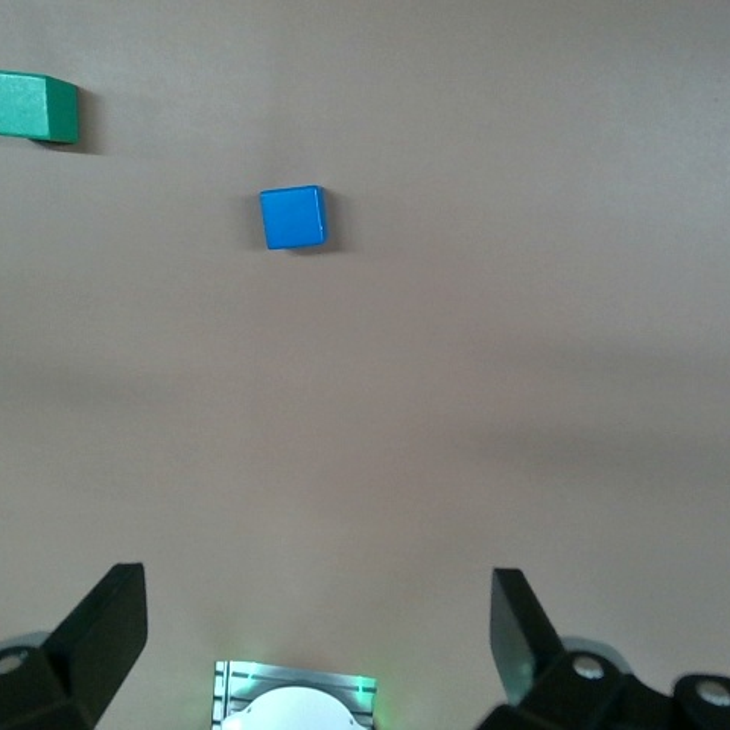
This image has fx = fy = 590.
Prompt: The blue block seen at (294, 213), left or right of the fingertips, and how much? Reply in plain English.
Response: Probably 0.046 metres left.

Prompt: in gripper-cam coordinates, is the blue block seen at (294, 213) an up move or a down move? Reply in plain English.
Response: I'd say up.

Prompt: How far forward along the approach axis does the blue block seen at (294, 213) sit relative to the gripper's fingertips? Reply in plain English.
Response: It's 0.361 metres.

